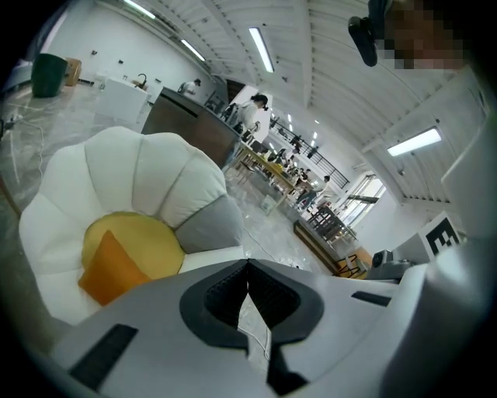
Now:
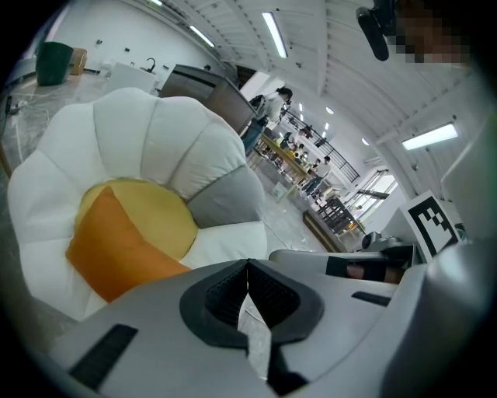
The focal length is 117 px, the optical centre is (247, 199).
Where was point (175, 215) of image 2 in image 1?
[164, 244]
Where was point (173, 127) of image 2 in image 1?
[158, 165]
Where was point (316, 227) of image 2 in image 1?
[307, 236]
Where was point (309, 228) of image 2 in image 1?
[300, 238]
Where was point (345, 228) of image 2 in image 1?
[337, 235]
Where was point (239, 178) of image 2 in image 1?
[219, 208]
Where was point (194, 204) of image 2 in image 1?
[180, 232]
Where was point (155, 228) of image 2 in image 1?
[148, 258]
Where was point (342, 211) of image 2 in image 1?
[332, 218]
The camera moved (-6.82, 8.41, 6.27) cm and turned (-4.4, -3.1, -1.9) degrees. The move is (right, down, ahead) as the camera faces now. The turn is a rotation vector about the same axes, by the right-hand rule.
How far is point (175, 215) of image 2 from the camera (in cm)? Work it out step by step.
Match in image 1: (164, 244)
Lens distortion: too large to triangulate
Depth by eye ≈ 36.7 cm
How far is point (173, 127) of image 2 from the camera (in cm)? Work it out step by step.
Match in image 1: (158, 165)
Lens distortion: too large to triangulate
Depth by eye ≈ 35.9 cm
